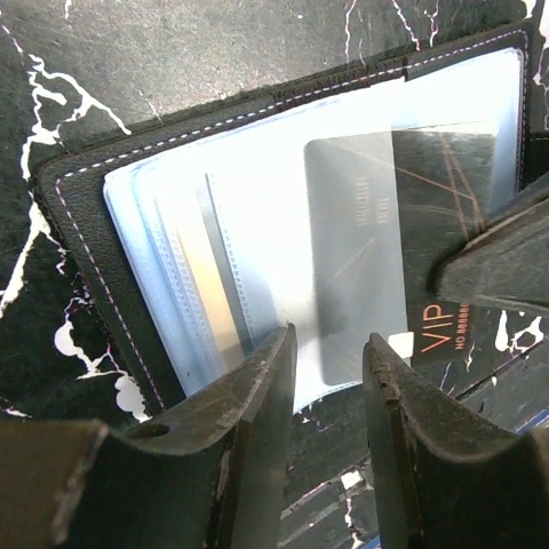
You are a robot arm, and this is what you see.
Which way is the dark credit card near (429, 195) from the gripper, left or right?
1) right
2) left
1
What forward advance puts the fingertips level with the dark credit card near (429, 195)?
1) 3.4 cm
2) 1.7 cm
1
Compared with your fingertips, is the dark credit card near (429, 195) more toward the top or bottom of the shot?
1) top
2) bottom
1
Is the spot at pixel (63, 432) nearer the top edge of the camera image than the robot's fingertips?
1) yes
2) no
2
